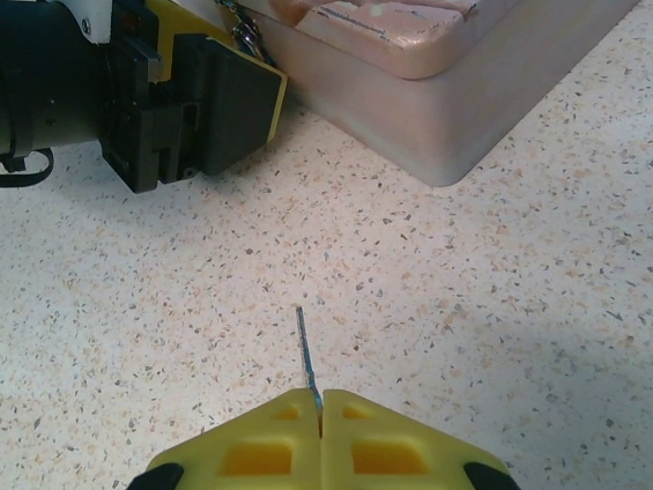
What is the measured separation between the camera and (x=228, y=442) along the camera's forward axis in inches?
2.77

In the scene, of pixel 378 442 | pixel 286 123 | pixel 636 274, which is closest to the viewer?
pixel 378 442

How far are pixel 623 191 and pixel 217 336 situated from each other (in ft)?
0.610

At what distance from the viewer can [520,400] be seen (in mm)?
162

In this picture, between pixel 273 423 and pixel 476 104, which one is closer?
pixel 273 423

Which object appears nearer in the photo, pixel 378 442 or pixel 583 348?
pixel 378 442

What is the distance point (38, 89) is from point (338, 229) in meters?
0.135

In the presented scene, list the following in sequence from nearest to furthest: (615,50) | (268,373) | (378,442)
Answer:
(378,442) → (268,373) → (615,50)

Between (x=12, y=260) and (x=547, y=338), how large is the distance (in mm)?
313

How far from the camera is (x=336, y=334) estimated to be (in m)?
0.195

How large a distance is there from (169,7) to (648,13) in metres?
0.236

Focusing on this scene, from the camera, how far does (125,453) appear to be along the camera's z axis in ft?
0.655

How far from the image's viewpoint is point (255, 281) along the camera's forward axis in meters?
0.220

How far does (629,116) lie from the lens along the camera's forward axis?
199mm

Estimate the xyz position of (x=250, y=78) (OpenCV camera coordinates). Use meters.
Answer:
(-0.034, -0.074, 0.199)

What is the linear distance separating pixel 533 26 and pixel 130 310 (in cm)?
22.7

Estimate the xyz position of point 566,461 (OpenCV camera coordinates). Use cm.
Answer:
(7.9, 7.1, 14.9)

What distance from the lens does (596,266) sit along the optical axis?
0.174 metres

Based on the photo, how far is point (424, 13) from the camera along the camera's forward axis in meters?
0.144

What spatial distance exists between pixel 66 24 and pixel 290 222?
0.125m

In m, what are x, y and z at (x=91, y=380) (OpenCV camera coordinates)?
(-0.119, 0.069, 0.224)

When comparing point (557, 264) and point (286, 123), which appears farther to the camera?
point (286, 123)

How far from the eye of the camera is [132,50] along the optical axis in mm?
170
